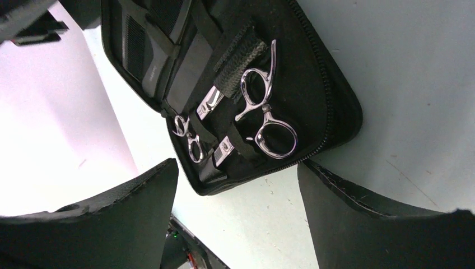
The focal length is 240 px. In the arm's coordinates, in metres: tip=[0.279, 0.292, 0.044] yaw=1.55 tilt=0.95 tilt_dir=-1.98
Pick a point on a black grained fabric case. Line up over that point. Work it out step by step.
Black grained fabric case: at (184, 45)
Going straight down, the gripper lands at: (260, 152)
Error right in the image ~ -0.086 m
Error up in the image ~ 0.054 m
Image right, in the arm's axes = (cos(yaw), sin(yaw)) = (cos(1.55), sin(1.55)) = (0.021, 1.000)
Image up, in the arm's axes = (-sin(yaw), cos(yaw)) = (-1.000, 0.021)
Move = error right * image right + error up * image up = -0.086 * (0.021, 1.000) + 0.054 * (-1.000, 0.021) = (-0.056, -0.085) m
New position = tip + move = (0.279, 0.292) + (-0.056, -0.085) = (0.223, 0.207) m
Length of the move = sqrt((-0.056)**2 + (-0.085)**2) = 0.102 m
Lined up already (within 0.02 m)? 0.102 >= 0.02, so no
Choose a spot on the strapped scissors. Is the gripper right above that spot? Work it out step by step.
Strapped scissors: at (180, 123)
Going straight down, the gripper lands at: (260, 152)
Error right in the image ~ -0.114 m
Error up in the image ~ -0.027 m (as if seen from straight overhead; perspective puts the point's pixel above the landing spot)
Image right, in the arm's axes = (cos(yaw), sin(yaw)) = (cos(1.55), sin(1.55)) = (0.021, 1.000)
Image up, in the arm's axes = (-sin(yaw), cos(yaw)) = (-1.000, 0.021)
Move = error right * image right + error up * image up = -0.114 * (0.021, 1.000) + (-0.027) * (-1.000, 0.021) = (0.025, -0.115) m
New position = tip + move = (0.279, 0.292) + (0.025, -0.115) = (0.304, 0.177) m
Length of the move = sqrt(0.025**2 + (-0.115)**2) = 0.118 m
Lined up (within 0.02 m)? 0.118 >= 0.02, so no
